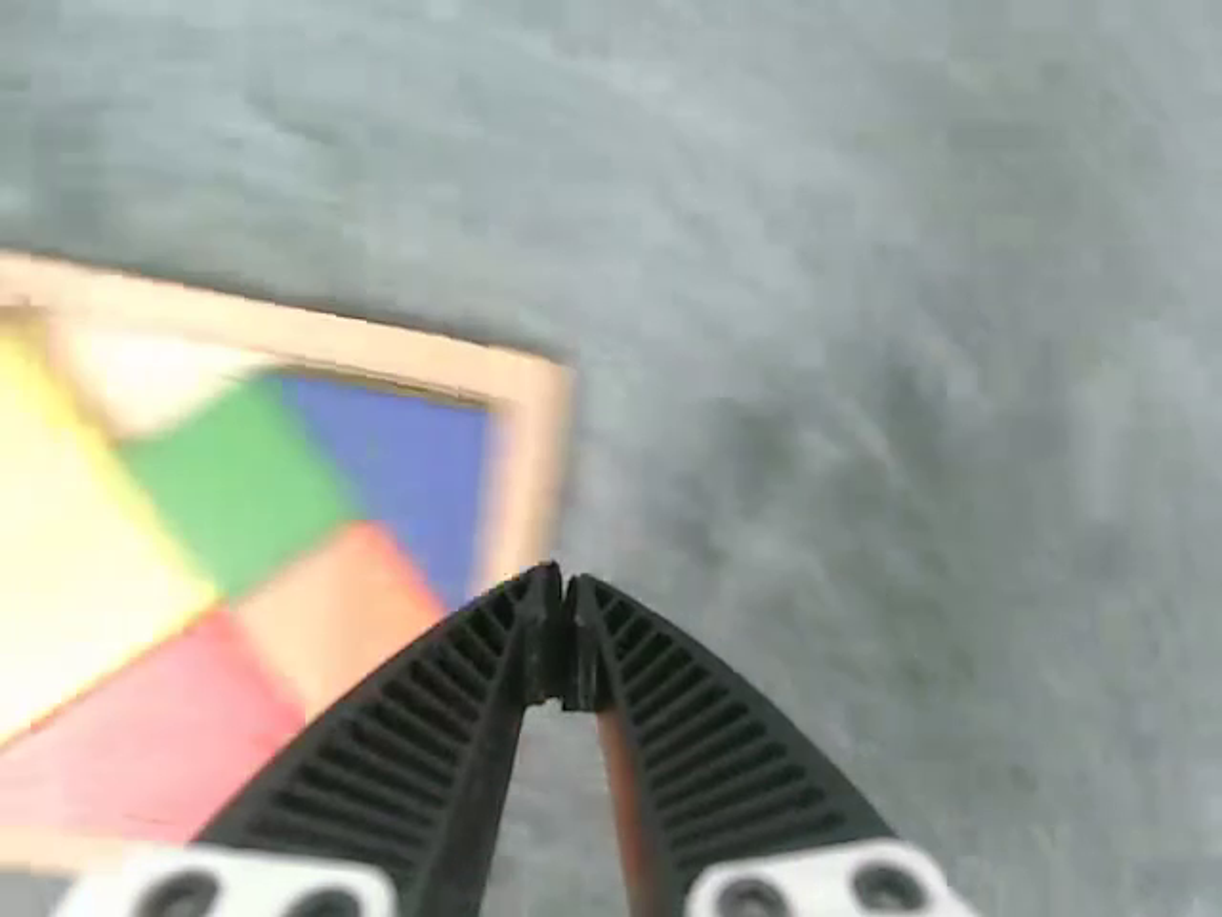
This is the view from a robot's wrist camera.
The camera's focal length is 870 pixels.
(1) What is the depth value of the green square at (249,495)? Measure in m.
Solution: about 0.181 meters
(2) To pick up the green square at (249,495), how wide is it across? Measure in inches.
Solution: about 1.3 inches
